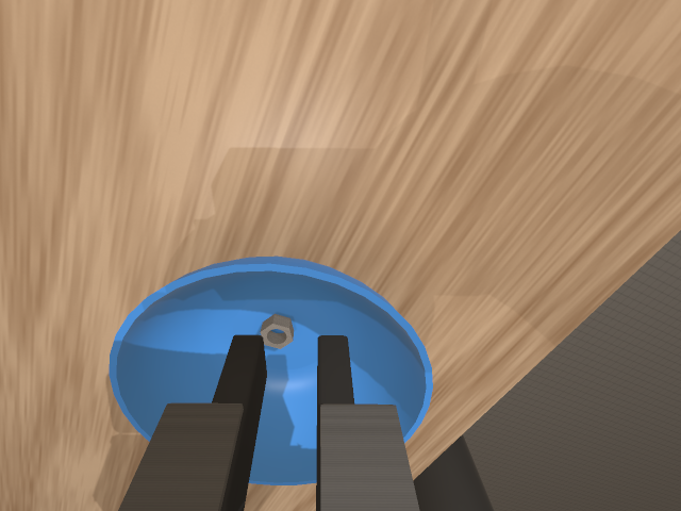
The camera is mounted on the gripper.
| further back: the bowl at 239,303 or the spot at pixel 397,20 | The bowl at 239,303 |
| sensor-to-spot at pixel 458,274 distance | 0.173 metres |
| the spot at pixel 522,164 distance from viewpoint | 0.148 metres |
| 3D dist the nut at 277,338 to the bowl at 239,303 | 0.029 metres |
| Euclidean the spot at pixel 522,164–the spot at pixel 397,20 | 0.081 metres |
